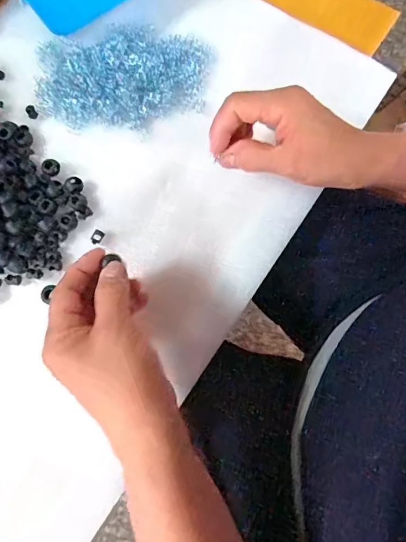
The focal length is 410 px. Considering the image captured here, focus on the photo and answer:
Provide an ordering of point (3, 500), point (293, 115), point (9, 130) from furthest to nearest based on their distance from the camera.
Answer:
point (9, 130) → point (3, 500) → point (293, 115)

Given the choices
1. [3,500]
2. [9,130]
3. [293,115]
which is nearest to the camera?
[293,115]

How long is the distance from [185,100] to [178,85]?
1.5 centimetres

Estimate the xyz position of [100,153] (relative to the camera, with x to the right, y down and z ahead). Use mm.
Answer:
(-94, -108, 364)

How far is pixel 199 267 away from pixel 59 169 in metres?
0.154

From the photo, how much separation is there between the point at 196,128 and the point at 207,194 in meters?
0.066

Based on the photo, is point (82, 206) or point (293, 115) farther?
point (82, 206)

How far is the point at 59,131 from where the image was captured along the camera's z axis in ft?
1.200

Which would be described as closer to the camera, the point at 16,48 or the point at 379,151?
the point at 379,151

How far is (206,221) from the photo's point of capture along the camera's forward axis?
35.7cm

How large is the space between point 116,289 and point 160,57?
23.0 centimetres

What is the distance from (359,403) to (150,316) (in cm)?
17.7

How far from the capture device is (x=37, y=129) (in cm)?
36.7

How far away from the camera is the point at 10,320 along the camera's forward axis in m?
0.342

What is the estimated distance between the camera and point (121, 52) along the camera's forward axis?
35.9 cm

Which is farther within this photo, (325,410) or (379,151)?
(325,410)

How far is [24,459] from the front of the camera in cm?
32.6

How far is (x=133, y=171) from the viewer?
1.190 ft

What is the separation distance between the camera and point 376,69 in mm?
387

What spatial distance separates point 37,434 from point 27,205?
184 millimetres

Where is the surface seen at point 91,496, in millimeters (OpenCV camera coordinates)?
(-82, 165, 320)

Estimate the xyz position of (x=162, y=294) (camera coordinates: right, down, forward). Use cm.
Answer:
(-3.4, 1.8, 34.3)

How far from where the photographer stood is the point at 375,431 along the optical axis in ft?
1.047
